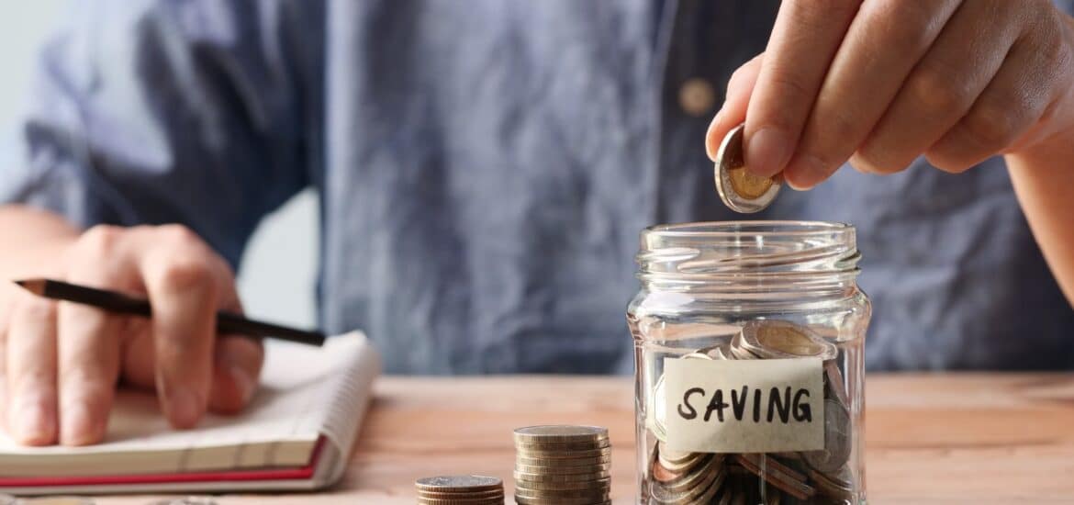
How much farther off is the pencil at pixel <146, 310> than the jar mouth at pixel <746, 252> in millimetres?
about 157 mm
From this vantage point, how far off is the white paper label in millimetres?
about 452 mm
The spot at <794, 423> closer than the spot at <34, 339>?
yes
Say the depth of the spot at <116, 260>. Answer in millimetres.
about 658 mm
